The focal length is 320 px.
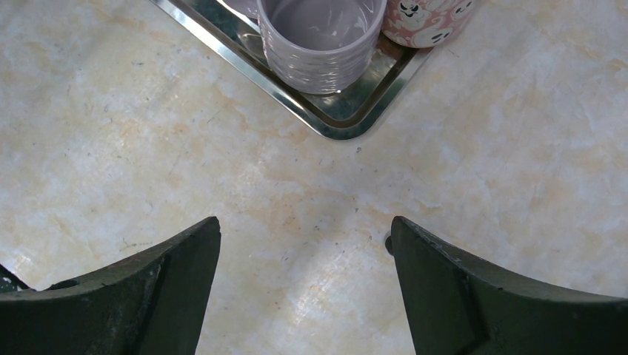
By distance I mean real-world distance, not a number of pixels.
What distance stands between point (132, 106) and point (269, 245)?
0.610 ft

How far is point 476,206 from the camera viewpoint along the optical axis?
12.04 inches

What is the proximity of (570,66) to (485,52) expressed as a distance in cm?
8.4

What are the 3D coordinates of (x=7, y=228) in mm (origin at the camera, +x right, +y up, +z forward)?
(-293, -47, 302)

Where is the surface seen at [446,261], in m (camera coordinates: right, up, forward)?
(0.038, -0.024, 0.093)

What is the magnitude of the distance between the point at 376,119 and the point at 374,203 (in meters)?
0.078

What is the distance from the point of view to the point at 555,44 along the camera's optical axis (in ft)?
0.996

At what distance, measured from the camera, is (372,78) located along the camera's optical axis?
302 mm

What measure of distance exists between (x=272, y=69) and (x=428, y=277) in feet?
0.795

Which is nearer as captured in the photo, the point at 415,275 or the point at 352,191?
the point at 415,275

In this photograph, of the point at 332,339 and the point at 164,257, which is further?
the point at 332,339

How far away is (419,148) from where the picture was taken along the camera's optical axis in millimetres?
304

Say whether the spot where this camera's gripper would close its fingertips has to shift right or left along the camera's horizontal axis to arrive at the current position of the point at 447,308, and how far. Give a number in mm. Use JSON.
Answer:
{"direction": "right", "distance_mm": 42}

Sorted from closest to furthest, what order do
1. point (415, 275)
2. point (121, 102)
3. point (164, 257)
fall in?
point (164, 257) < point (415, 275) < point (121, 102)

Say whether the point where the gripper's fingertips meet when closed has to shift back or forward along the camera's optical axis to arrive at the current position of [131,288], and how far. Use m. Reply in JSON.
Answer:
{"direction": "back", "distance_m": 0.076}

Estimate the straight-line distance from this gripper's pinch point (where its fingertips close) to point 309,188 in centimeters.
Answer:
15.6

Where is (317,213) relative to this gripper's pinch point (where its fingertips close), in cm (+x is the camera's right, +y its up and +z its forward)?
(0.7, -1.2, 15.6)

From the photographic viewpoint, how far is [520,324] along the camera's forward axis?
0.060m

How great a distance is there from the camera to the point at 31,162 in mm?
301

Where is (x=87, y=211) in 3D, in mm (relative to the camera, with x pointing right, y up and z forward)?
(-217, -30, 303)

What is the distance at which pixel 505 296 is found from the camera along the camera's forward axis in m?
0.064

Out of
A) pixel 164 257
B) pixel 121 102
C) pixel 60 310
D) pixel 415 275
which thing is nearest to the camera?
pixel 60 310

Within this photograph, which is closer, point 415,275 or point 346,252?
point 415,275

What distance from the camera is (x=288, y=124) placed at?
30.3 centimetres

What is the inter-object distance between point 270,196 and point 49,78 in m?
0.238

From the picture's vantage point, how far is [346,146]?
0.997 feet

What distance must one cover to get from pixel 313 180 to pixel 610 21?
12.68 inches
